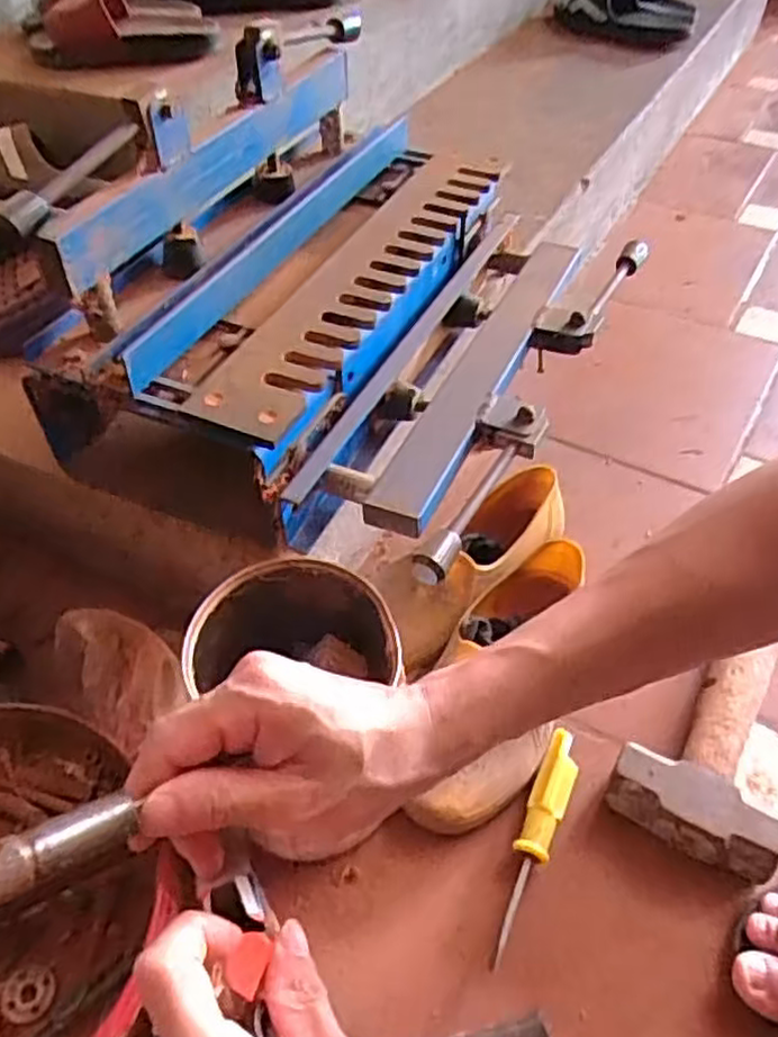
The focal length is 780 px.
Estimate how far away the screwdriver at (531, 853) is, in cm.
53.3
